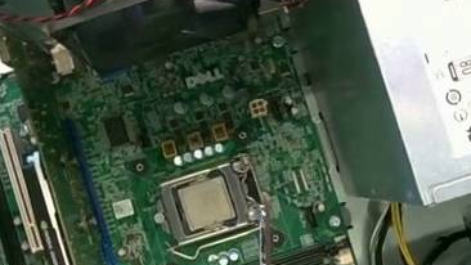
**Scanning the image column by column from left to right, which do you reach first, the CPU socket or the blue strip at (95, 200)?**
the blue strip

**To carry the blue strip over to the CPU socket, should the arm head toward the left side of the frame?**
no

